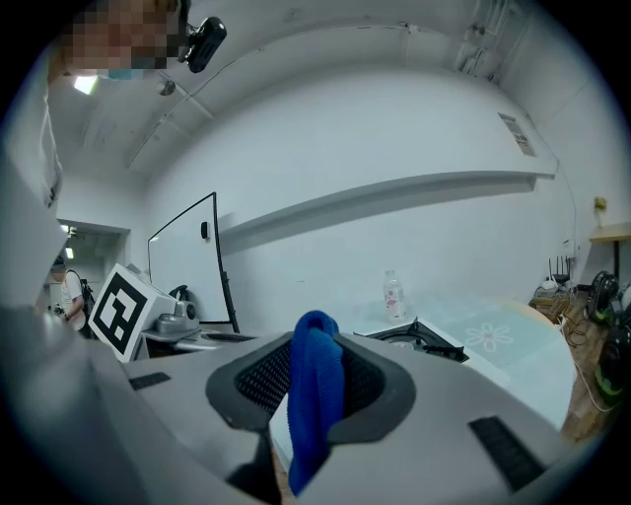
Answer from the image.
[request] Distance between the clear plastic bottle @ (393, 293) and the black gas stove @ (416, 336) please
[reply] That's roughly 10.2 in.
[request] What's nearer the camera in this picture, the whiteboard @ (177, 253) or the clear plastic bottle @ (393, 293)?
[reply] It's the clear plastic bottle.
